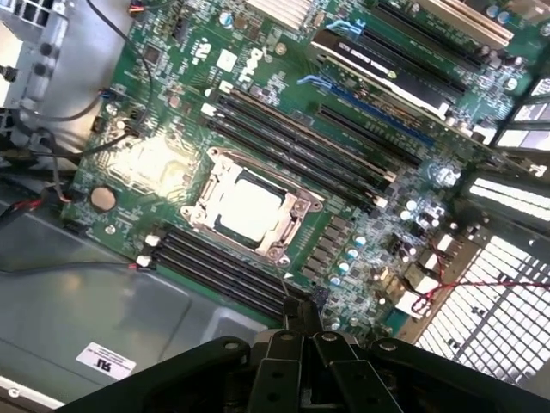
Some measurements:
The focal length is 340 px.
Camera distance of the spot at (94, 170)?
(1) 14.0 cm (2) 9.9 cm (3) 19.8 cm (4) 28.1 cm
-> 4
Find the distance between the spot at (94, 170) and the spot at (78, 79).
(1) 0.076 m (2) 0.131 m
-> 1
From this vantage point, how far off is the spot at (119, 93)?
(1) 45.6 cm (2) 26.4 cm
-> 2
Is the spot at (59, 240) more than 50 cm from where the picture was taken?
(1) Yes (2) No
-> 2
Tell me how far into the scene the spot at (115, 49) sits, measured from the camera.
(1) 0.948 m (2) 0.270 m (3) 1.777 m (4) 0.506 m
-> 2
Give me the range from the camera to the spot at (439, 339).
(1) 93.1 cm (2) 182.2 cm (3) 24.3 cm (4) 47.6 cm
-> 3
